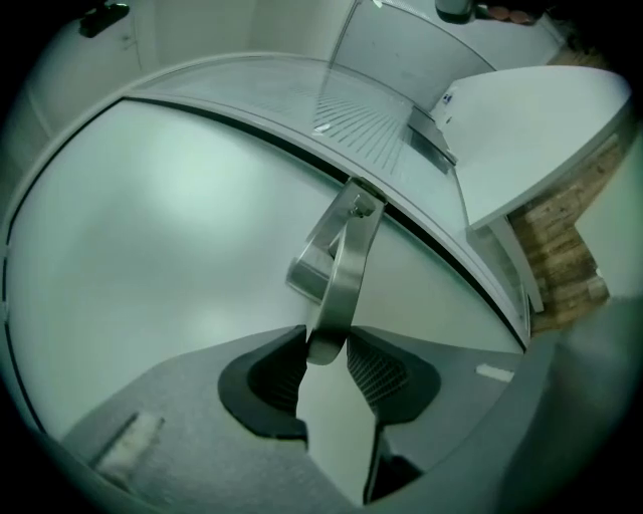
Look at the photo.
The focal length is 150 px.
Does the spot at column 246, row 172 appear deeper in the image than the spot at column 419, row 202? (yes/no) No
What's the distance from my viewpoint to the spot at column 277, row 160? Roughly is fine. Don't use digits. Two hundred fourteen millimetres
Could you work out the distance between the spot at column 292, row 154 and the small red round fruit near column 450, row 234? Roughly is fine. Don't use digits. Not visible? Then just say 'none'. none
Estimate the camera's range to the lever. Roughly is fine. Don't use digits. Not visible? Then just say 'none'. Eighty-eight millimetres
